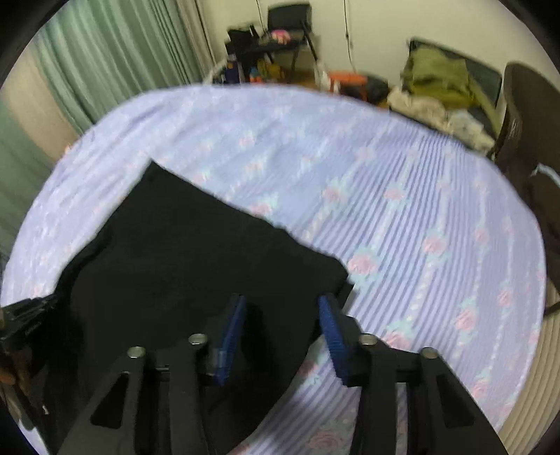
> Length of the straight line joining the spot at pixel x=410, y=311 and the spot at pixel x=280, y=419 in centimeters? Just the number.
11.9
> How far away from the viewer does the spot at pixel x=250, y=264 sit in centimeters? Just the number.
16.6
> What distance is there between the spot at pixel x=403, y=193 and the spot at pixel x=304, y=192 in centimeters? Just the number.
10.1
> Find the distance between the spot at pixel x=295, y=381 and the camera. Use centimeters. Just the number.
12.1
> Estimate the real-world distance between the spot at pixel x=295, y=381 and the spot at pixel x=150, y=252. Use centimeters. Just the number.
16.9
